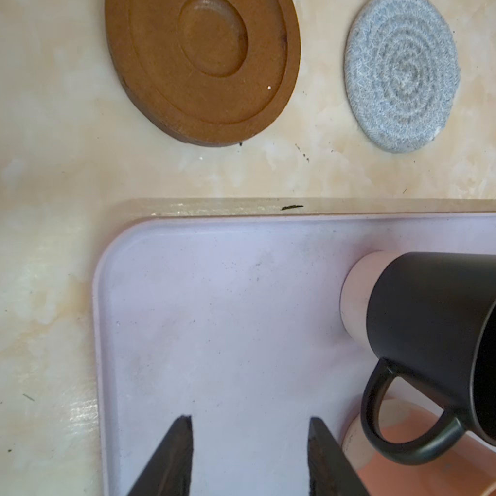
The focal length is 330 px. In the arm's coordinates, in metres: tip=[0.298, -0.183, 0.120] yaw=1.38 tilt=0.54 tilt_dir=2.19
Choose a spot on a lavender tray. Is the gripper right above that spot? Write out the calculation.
Lavender tray: pixel (218, 314)
Where the gripper would land: (176, 324)
Gap right in the picture ≈ 0.026 m
Gap up in the picture ≈ 0.003 m
Picture right, in the arm's axes = (cos(yaw), sin(yaw)) = (cos(1.38), sin(1.38)) = (0.190, 0.982)
Picture up, in the arm's axes = (-sin(yaw), cos(yaw)) = (-0.982, 0.190)
Move = gap right × picture right + gap up × picture up = 0.026 × (0.190, 0.982) + 0.003 × (-0.982, 0.190) = (0.002, 0.026) m
New position = tip + move = (0.298, -0.183) + (0.002, 0.026) = (0.300, -0.157) m
Distance to move = √(0.002² + 0.026²) = 0.026 m
Lined up (within 0.02 m)? 0.026 ≥ 0.02, so no
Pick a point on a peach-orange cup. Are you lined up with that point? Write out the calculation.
Peach-orange cup: pixel (460, 481)
Where the gripper would land: (176, 324)
Gap right in the picture ≈ 0.135 m
Gap up in the picture ≈ -0.075 m
Picture right, in the arm's axes = (cos(yaw), sin(yaw)) = (cos(1.38), sin(1.38)) = (0.190, 0.982)
Picture up, in the arm's axes = (-sin(yaw), cos(yaw)) = (-0.982, 0.190)
Move = gap right × picture right + gap up × picture up = 0.135 × (0.190, 0.982) + (-0.075) × (-0.982, 0.190) = (0.099, 0.118) m
New position = tip + move = (0.298, -0.183) + (0.099, 0.118) = (0.397, -0.065) m
Distance to move = √(0.099² + 0.118²) = 0.154 m
Lined up (within 0.02 m)? 0.154 ≥ 0.02, so no
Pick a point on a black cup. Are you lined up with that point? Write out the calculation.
Black cup: pixel (471, 334)
Where the gripper would land: (176, 324)
Gap right in the picture ≈ 0.111 m
Gap up in the picture ≈ 0.010 m (measured in the arm's xy plane; from this camera angle, the point appears below the landing spot)
Picture right, in the arm's axes = (cos(yaw), sin(yaw)) = (cos(1.38), sin(1.38)) = (0.190, 0.982)
Picture up, in the arm's axes = (-sin(yaw), cos(yaw)) = (-0.982, 0.190)
Move = gap right × picture right + gap up × picture up = 0.111 × (0.190, 0.982) + 0.010 × (-0.982, 0.190) = (0.011, 0.111) m
New position = tip + move = (0.298, -0.183) + (0.011, 0.111) = (0.309, -0.072) m
Distance to move = √(0.011² + 0.111²) = 0.112 m
Lined up (within 0.02 m)? 0.112 ≥ 0.02, so no
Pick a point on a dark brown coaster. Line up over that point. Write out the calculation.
Dark brown coaster: pixel (200, 52)
Where the gripper would land: (176, 324)
Gap right in the picture ≈ 0.016 m
Gap up in the picture ≈ 0.145 m
Picture right, in the arm's axes = (cos(yaw), sin(yaw)) = (cos(1.38), sin(1.38)) = (0.190, 0.982)
Picture up, in the arm's axes = (-sin(yaw), cos(yaw)) = (-0.982, 0.190)
Move = gap right × picture right + gap up × picture up = 0.016 × (0.190, 0.982) + 0.145 × (-0.982, 0.190) = (-0.139, 0.043) m
New position = tip + move = (0.298, -0.183) + (-0.139, 0.043) = (0.159, -0.140) m
Distance to move = √((-0.139)² + 0.043²) = 0.145 m
Lined up already (within 0.02 m)? 0.145 ≥ 0.02, so no
